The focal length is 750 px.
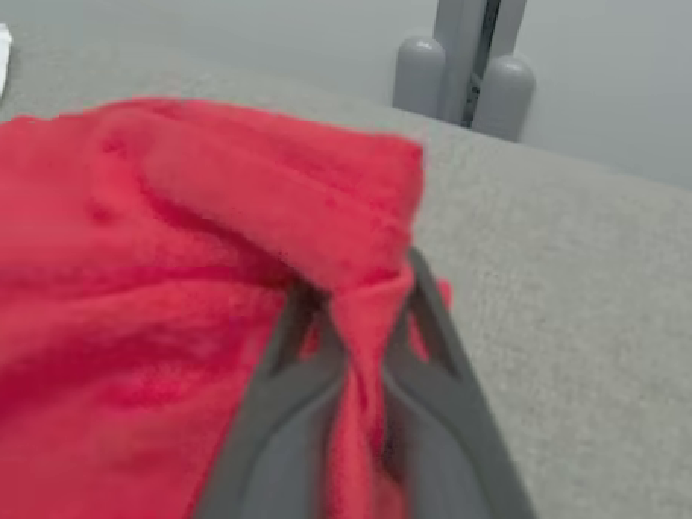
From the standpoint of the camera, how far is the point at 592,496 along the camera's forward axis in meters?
0.182

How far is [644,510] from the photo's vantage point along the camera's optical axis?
0.181m

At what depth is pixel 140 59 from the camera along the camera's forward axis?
0.319 metres

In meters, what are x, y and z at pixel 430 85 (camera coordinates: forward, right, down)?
(0.573, 0.066, -0.137)

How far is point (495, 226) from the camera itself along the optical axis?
25.3 cm

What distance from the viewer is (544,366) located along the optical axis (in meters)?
0.210

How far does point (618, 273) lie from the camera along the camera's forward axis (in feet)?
0.794

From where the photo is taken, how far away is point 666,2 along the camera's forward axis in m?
0.477

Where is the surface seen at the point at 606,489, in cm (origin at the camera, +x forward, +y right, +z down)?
(18.4, 6.4, 5.7)

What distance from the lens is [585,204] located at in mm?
270

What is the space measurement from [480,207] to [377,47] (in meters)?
0.353

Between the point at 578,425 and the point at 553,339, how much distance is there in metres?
0.029

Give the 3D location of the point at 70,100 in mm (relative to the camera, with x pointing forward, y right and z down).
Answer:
(285, -106, -61)

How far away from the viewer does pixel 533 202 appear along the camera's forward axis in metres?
0.268
